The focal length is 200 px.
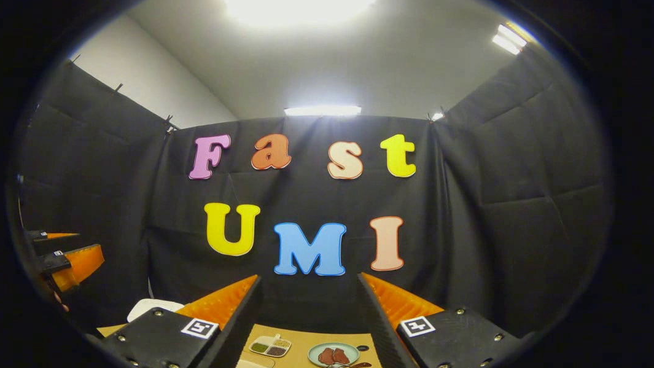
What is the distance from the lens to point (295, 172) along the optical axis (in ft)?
3.262

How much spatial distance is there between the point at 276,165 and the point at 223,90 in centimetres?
253.9

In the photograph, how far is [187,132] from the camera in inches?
43.02

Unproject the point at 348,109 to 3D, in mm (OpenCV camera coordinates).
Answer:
(359, -1341, 2912)

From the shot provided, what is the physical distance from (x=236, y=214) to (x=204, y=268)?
15.69 inches

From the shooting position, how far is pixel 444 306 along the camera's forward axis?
622 mm

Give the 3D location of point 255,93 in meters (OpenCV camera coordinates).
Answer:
(-1.070, -1.622, 2.619)

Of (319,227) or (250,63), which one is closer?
(319,227)

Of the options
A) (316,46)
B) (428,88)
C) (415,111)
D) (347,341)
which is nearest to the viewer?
(347,341)

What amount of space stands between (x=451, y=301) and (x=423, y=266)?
0.269 m

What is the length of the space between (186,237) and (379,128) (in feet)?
4.321

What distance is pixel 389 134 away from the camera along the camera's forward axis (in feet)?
3.627

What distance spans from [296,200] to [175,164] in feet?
2.801

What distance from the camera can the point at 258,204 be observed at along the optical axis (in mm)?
926

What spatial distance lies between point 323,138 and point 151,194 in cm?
117.9

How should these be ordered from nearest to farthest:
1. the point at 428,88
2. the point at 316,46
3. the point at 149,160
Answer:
the point at 149,160
the point at 316,46
the point at 428,88

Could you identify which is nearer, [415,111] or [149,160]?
[149,160]

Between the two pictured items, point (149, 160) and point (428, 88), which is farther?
point (428, 88)

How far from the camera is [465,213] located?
0.757 meters

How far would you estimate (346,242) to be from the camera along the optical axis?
34.58 inches

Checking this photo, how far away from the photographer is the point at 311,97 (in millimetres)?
2775

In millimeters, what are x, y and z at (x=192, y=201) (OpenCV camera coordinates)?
(-743, 100, 909)

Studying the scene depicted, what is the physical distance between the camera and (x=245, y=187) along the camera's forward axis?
3.123 feet
